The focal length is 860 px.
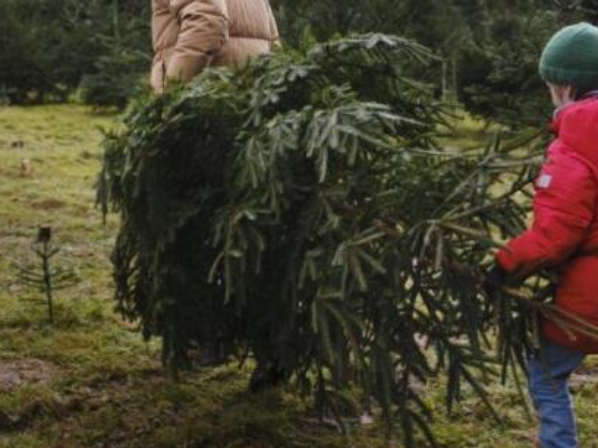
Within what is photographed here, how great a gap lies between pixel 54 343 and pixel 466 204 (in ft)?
9.07

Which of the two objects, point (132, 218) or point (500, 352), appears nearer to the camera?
point (500, 352)

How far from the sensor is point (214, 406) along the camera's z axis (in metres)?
4.06

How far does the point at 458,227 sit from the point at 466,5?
86.2ft

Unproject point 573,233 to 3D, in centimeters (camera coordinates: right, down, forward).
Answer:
(92, 3, 283)

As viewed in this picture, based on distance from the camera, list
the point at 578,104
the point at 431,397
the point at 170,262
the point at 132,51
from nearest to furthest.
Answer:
1. the point at 578,104
2. the point at 170,262
3. the point at 431,397
4. the point at 132,51

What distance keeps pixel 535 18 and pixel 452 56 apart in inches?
233

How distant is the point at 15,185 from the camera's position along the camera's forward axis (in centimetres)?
901

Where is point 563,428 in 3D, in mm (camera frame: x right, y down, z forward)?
(977, 756, 3166)

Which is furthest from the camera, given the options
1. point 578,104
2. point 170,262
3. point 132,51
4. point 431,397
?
point 132,51

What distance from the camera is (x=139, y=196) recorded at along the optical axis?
11.5ft

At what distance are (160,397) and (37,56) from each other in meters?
11.6

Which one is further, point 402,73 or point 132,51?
point 132,51

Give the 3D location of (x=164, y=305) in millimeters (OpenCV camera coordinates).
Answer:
(-539, 327, 3557)

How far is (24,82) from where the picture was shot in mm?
14891

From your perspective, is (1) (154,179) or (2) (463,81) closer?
(1) (154,179)

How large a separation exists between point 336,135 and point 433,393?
2027 mm

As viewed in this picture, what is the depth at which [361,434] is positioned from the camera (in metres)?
3.90

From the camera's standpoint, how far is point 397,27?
11807mm

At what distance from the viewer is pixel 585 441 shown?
400 cm

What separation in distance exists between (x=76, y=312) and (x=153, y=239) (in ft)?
6.41

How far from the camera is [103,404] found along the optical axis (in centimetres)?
410

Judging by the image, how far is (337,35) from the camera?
11.6ft
